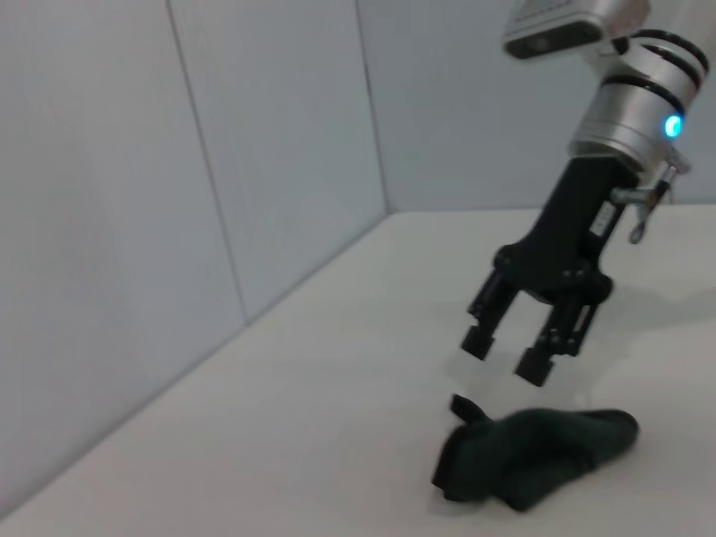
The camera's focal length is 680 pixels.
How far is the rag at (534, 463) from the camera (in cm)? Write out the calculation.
Physical size: about 5.9 cm
Endpoints: (530, 508), (539, 409)
Size in the image = sqrt((539 - 530)^2 + (508 - 409)^2) = 99 px
Distance from the camera = focal length * physical size / size in the image = 680 * 5.9 / 99 = 40.5 cm
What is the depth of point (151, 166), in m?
0.60
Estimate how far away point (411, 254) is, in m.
0.86
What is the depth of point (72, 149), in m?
0.53
